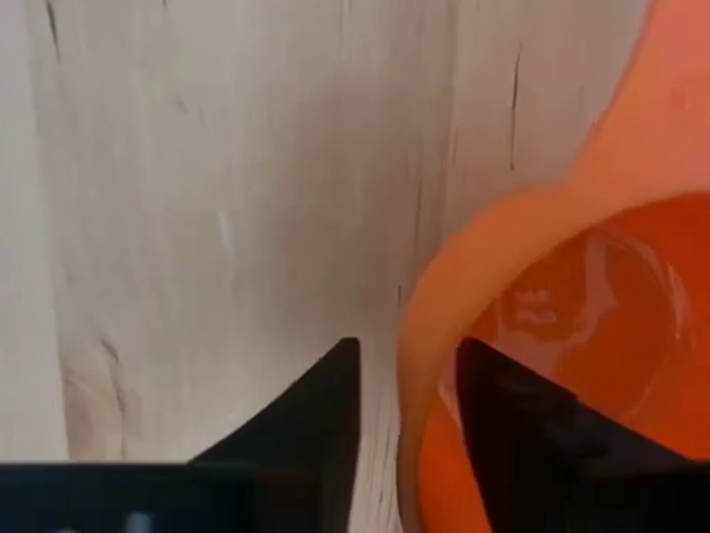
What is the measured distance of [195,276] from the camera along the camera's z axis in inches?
4.93

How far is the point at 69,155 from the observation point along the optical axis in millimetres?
119

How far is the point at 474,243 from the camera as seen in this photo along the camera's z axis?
12.1cm

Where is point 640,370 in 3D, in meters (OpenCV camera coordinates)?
(0.075, 0.027, 0.129)

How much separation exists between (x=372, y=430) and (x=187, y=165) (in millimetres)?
82

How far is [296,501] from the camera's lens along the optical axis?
46 mm

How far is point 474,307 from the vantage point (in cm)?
11.9

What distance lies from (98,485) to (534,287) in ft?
0.354

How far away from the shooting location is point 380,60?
114mm

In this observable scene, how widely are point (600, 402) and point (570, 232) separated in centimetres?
4.7

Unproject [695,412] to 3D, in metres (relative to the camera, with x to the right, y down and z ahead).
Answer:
(0.091, 0.039, 0.131)

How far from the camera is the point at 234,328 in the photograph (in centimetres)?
12.8

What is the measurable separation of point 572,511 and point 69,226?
0.396ft

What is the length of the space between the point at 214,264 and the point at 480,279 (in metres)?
0.065

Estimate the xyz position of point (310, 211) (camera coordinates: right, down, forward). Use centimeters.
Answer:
(-1.1, -1.3, 12.2)

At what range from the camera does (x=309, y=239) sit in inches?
4.84

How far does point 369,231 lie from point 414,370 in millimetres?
35

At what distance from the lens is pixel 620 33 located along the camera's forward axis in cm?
11.2
